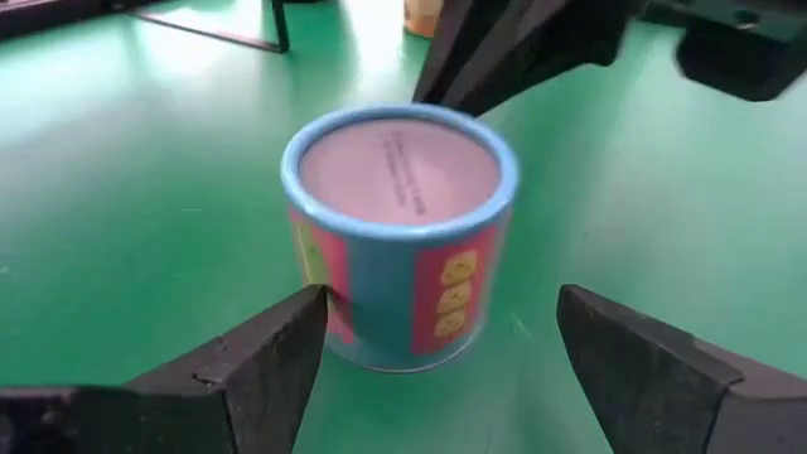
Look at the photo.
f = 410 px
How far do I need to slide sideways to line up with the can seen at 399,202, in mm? 12 millimetres left.
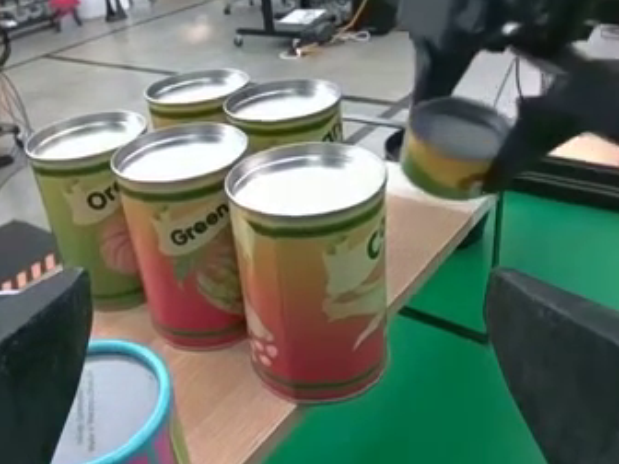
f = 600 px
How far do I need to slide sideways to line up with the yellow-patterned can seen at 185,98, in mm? 43 millimetres left.
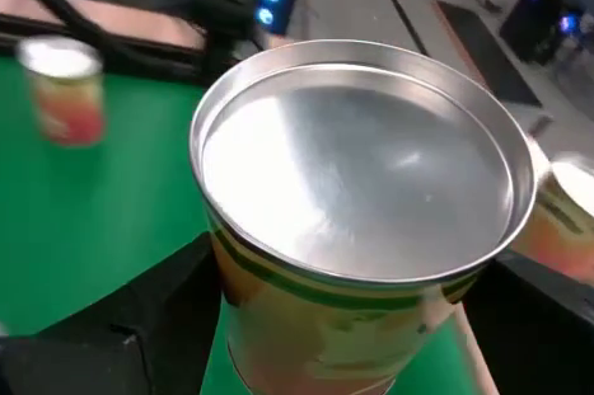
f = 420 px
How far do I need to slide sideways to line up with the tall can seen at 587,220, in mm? 160 millimetres right.
